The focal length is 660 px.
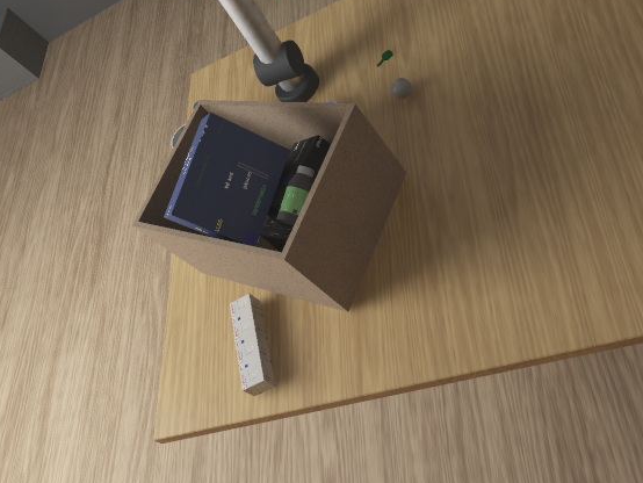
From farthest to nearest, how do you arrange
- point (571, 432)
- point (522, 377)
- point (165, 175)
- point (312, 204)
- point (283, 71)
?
1. point (522, 377)
2. point (571, 432)
3. point (283, 71)
4. point (165, 175)
5. point (312, 204)

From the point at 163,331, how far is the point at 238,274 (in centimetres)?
127.2

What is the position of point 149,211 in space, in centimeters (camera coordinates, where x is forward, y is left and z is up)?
(130.5, 34.0, 5.8)

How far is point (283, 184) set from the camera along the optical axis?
4.021 feet

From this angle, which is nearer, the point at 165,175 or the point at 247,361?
the point at 247,361

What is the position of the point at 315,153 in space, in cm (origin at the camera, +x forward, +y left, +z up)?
(122.0, 1.2, 16.1)

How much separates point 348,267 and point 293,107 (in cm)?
30.9

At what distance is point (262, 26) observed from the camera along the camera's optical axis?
141.5 centimetres

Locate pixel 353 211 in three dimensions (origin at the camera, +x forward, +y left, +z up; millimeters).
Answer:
(1175, -56, 52)

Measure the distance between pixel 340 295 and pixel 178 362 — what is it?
408mm

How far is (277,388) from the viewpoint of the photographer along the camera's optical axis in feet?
3.972

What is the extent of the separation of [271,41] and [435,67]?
0.358 m

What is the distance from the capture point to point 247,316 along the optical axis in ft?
4.189

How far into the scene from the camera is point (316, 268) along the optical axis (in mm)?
1116

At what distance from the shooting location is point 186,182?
1135mm

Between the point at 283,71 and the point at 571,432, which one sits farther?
the point at 571,432

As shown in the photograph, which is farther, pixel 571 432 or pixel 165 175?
pixel 571 432

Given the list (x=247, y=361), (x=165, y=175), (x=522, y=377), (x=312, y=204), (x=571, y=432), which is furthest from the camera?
(x=522, y=377)

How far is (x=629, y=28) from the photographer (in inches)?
46.91

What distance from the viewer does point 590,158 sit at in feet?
3.645

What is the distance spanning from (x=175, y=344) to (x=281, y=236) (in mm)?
345

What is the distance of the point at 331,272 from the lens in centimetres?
115.1

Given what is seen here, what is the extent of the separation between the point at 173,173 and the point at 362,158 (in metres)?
0.407
